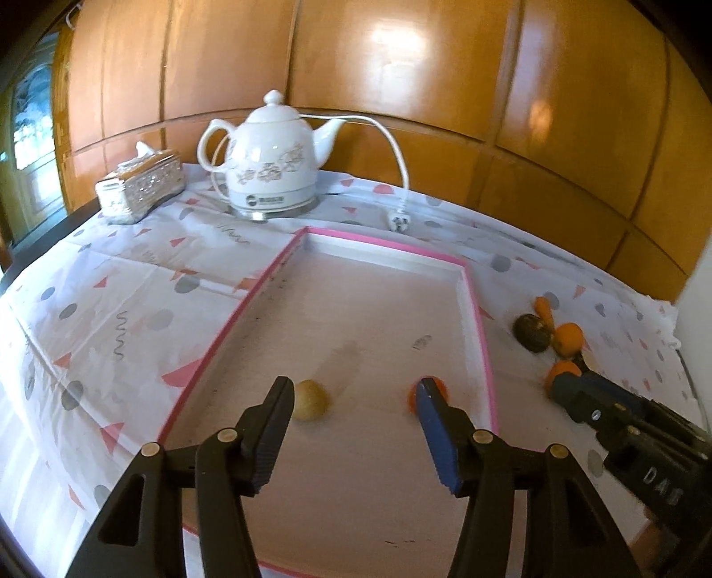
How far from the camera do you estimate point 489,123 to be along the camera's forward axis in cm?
35.2

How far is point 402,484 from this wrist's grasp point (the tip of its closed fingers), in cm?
7.7

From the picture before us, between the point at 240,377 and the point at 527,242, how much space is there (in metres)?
0.534

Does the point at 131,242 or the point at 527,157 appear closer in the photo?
the point at 131,242

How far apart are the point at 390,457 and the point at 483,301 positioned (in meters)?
0.218

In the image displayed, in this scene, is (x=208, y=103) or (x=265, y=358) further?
(x=208, y=103)

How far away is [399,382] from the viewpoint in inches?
7.74

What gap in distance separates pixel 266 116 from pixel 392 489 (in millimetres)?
443

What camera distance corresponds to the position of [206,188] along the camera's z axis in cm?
45.7

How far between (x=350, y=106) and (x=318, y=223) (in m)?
0.262

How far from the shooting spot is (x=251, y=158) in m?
0.317

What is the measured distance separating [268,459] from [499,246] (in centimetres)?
45.5

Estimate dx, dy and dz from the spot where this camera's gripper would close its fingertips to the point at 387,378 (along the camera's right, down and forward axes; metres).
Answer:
(0.026, 0.016, 0.067)

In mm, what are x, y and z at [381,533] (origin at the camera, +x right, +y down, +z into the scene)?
(16, 126, 115)

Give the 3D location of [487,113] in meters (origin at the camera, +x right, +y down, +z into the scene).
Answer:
(0.233, -0.341, 0.340)

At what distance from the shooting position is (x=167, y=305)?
228 mm

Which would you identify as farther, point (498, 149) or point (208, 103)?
point (208, 103)

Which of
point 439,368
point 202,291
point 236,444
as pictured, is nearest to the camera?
point 236,444

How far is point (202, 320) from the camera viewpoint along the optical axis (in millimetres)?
220

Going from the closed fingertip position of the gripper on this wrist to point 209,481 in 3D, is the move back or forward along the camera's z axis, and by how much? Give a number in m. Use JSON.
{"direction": "back", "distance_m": 0.078}

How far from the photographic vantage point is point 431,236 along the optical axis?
0.396m

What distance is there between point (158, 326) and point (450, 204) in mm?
467

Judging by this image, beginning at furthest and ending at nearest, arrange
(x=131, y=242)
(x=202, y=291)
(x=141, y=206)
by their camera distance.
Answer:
1. (x=141, y=206)
2. (x=131, y=242)
3. (x=202, y=291)

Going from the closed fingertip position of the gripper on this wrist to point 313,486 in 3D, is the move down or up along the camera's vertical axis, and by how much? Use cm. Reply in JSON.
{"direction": "down", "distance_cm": 6.7}

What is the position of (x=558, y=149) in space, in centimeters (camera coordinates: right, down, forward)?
(37.6, -29.5, 32.9)

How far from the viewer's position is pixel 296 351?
0.676ft

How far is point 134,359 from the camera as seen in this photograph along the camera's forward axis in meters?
0.176
